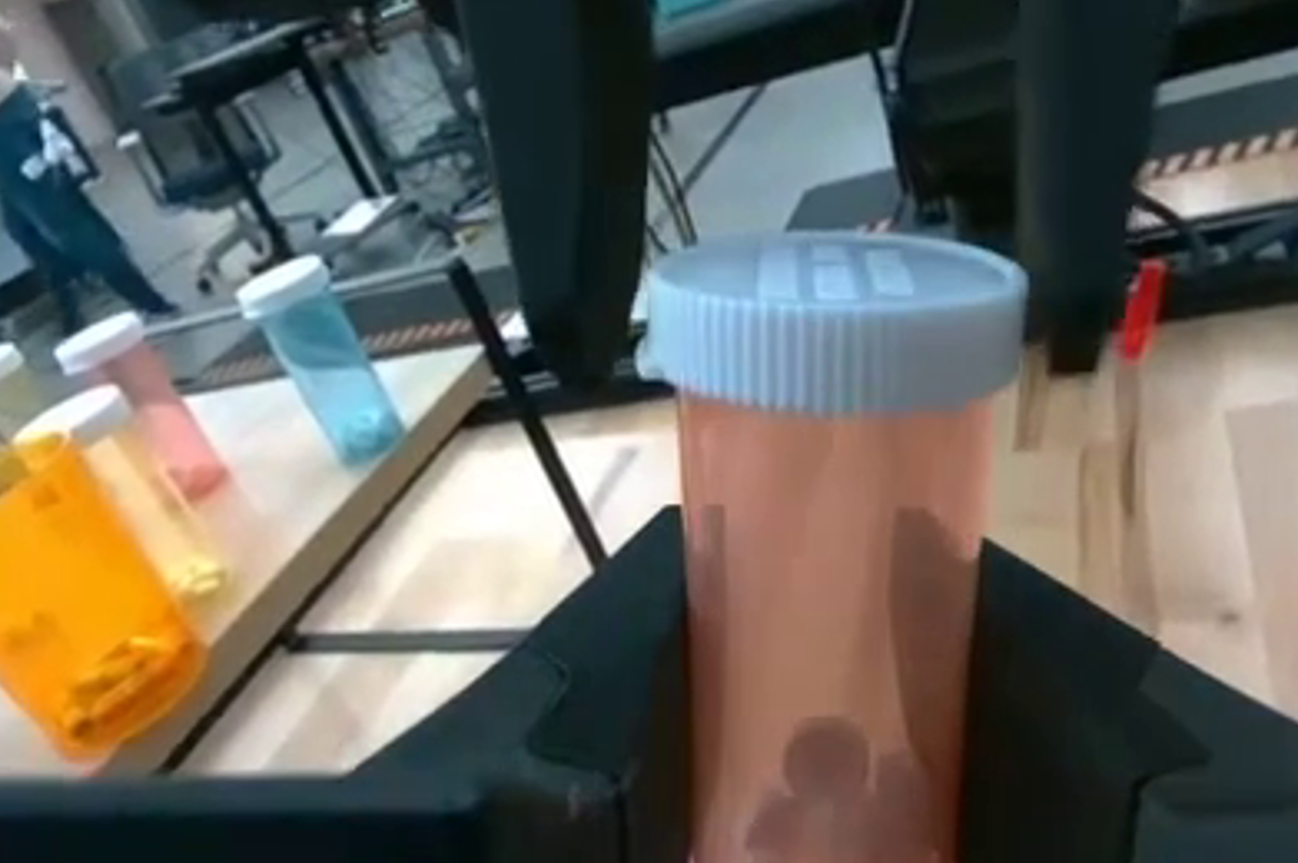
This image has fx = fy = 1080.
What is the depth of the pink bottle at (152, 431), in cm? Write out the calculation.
Physical size ≈ 6.2 cm
Edge pixels: (90, 326), (189, 495)
Apparent size = sqrt((189 - 90)^2 + (495 - 326)^2) = 196 px
Depth = focal length * physical size / apparent size = 1080 * 6.2 / 196 = 34.2 cm
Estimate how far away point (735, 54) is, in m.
0.838
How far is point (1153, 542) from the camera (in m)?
0.396
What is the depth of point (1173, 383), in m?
0.476
